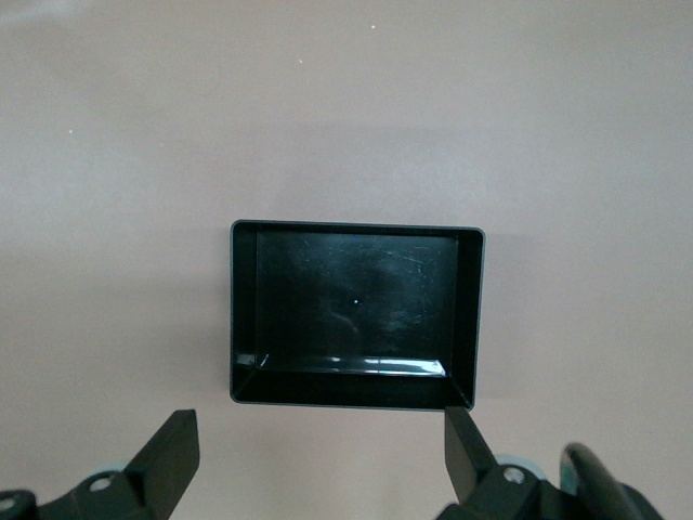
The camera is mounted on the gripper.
Q1. Give a pixel on the black box, and its distance along the optical axis in m.
A1. (x=352, y=388), 0.594 m

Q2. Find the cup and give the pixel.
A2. cup not found

Q3. Give me the range from the camera to the surface at (x=589, y=94). Answer in m.
A3. around 0.608 m

Q4. If I'm looking through this camera, how far away is the surface at (x=152, y=470)? Answer in m.
A4. around 0.115 m

